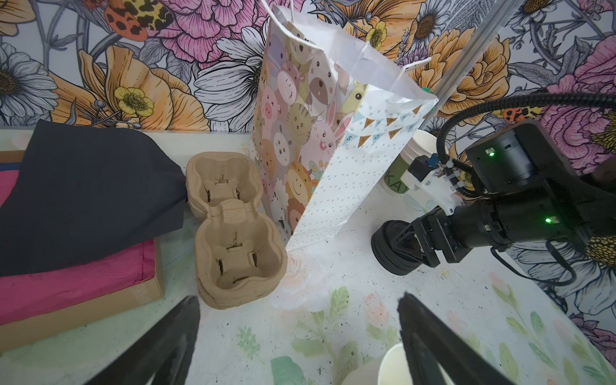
Prompt: How long is the tan pulp cup carrier? (Unit: inches) Roughly is fine. Digits only.
Response: 8

Prompt: What distance is the tan pulp cup carrier from the camera at? (Unit: inches) Roughly is fine. Digits only.
Response: 12

Prompt: Measure how far the tan pulp cup carrier seen at (240,254) and the black cloth seen at (97,195) are from each other. (Unit: inches) Roughly is fine. Digits only.
Response: 8

Prompt: How wide is the tan pulp cup carrier from the gripper's point of view? (Unit: inches) Roughly is fine. Digits only.
Response: 4

